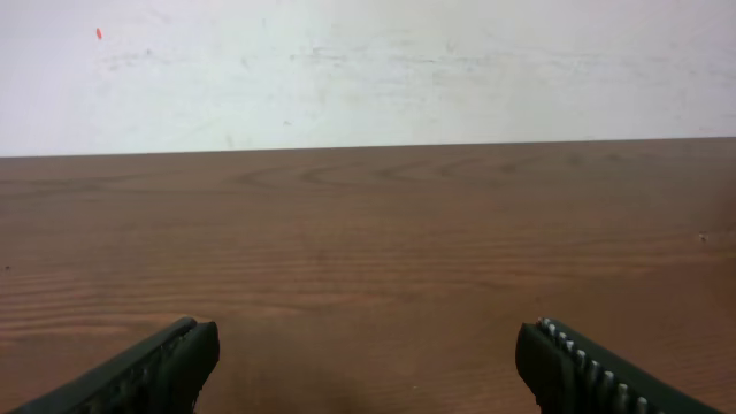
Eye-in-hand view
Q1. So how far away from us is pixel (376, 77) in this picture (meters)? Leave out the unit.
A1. 0.570

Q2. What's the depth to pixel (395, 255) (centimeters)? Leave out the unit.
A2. 38.9

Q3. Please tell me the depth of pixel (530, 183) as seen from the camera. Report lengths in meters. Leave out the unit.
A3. 0.549

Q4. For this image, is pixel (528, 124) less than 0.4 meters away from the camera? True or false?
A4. false

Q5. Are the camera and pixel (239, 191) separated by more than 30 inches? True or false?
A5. false

